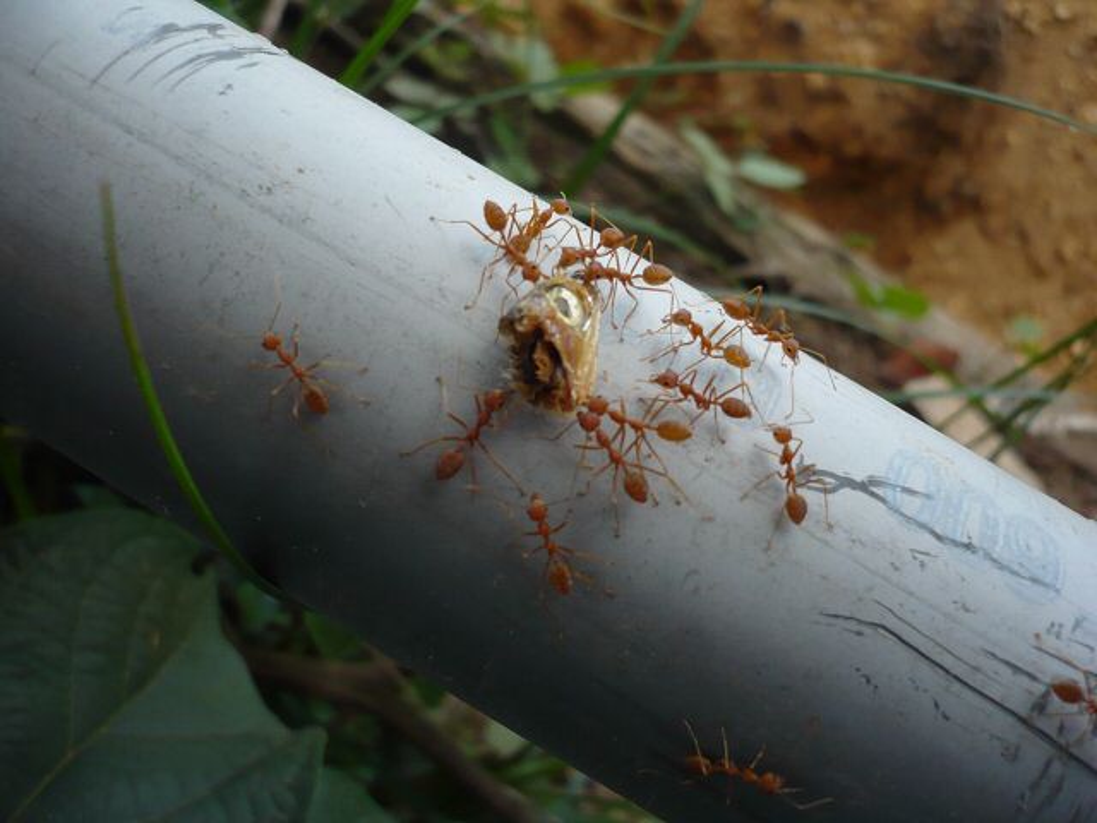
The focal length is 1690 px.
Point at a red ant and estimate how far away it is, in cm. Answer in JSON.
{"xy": [744, 772], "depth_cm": 12.5}
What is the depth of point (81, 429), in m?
0.125
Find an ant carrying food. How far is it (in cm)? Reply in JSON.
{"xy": [468, 439], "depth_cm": 11.7}
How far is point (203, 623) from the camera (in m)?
0.155
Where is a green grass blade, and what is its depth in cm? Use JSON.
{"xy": [155, 400], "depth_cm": 11.7}
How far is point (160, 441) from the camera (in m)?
0.122
